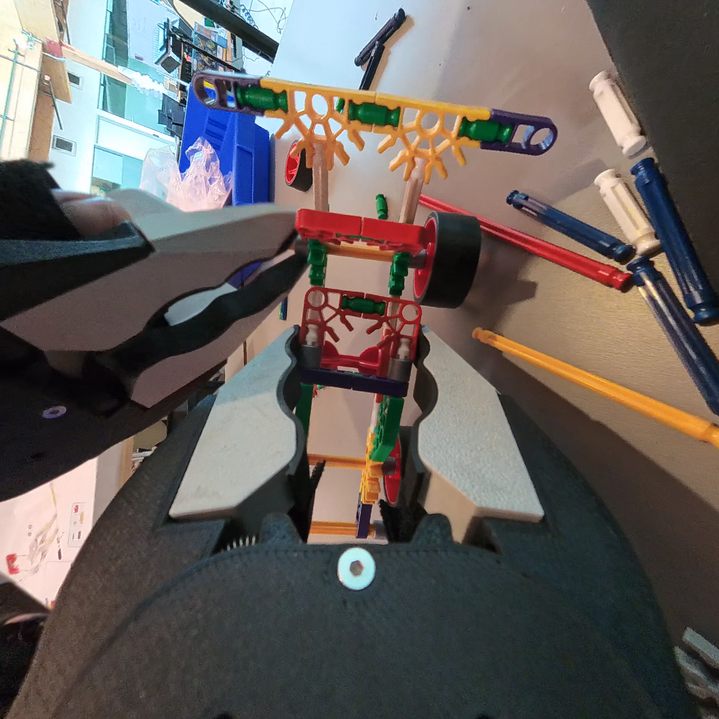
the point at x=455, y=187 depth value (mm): 165
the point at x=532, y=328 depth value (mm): 129
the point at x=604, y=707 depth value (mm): 37
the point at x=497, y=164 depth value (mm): 145
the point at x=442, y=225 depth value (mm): 127
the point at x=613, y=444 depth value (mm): 105
